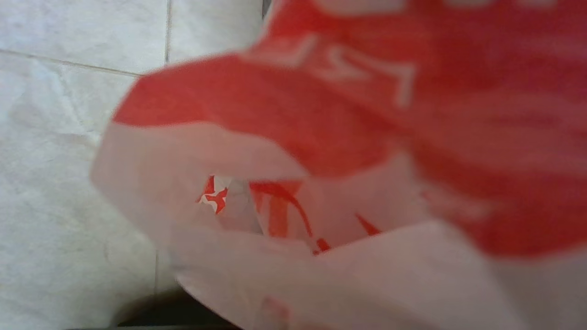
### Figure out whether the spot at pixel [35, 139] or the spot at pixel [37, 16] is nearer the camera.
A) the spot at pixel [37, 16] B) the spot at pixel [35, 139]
A)

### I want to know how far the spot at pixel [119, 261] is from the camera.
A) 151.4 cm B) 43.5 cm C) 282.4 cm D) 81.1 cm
B)

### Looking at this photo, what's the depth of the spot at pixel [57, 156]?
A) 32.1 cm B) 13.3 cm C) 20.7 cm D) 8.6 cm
A)

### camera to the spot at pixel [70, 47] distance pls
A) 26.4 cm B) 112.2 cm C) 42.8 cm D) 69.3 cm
A)

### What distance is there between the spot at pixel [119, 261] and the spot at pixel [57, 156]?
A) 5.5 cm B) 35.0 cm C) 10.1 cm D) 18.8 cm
D)

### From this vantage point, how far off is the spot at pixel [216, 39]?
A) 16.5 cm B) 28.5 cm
B)

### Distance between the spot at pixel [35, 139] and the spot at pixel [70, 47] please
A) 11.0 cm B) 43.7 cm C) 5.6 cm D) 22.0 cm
A)

